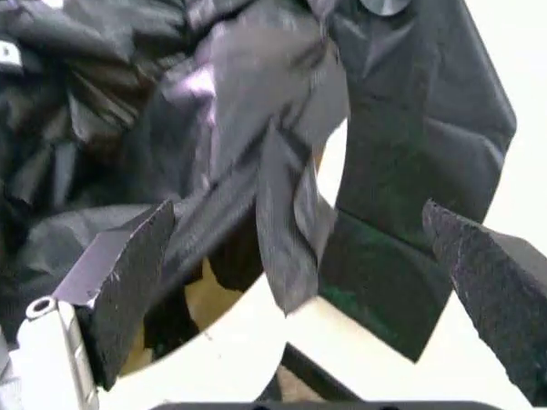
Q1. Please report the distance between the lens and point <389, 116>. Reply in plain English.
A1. Roughly 32.8 cm.

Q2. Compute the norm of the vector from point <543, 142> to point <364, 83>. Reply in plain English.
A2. My estimate is 17.1 cm.

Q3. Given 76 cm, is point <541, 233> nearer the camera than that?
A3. yes

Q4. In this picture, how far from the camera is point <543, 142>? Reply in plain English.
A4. It's about 28.4 cm away.

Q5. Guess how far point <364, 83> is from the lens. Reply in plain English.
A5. Around 33.0 cm.

